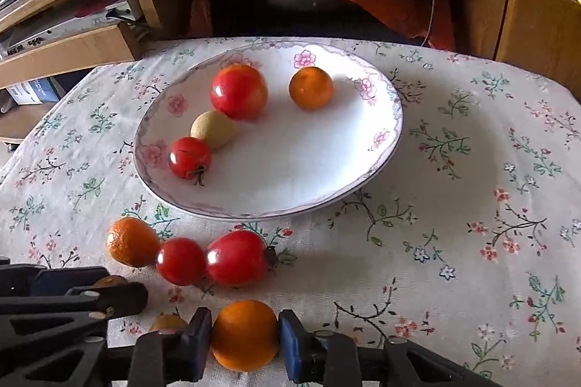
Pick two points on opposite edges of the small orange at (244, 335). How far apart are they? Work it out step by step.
Physical size ≈ 3.0 cm
Endpoints: (244, 300), (244, 371)
Size in the image = 371 − 300 = 71 px
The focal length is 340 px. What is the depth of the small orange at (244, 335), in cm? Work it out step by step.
Depth = focal length × physical size / size in the image = 340 × 3.0 / 71 = 14.4 cm
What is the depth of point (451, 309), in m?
0.153
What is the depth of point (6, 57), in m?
0.438
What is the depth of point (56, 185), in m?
0.271
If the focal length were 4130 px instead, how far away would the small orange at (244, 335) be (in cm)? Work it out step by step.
Depth = focal length × physical size / size in the image = 4130 × 3.0 / 71 = 174.5 cm
